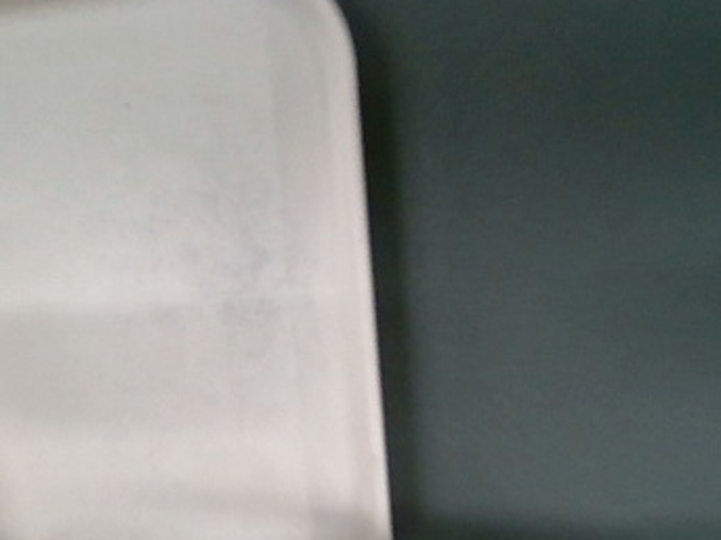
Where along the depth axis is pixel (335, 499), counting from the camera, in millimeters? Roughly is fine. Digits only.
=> 221
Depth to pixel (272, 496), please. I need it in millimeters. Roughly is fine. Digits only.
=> 224
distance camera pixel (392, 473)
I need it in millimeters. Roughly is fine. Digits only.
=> 228
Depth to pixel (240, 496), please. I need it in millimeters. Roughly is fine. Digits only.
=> 226
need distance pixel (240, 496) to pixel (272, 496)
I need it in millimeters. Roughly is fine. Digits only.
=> 9
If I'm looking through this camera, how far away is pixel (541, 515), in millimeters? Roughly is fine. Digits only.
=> 222
